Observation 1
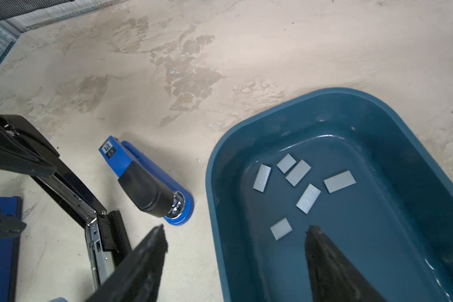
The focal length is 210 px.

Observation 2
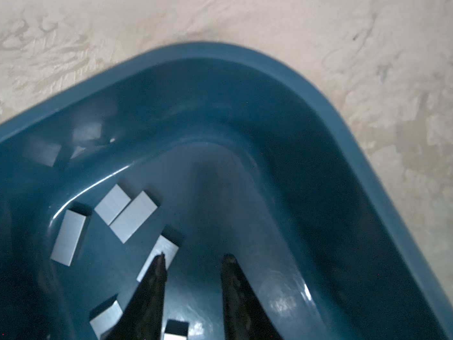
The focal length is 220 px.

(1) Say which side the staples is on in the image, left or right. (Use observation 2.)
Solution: left
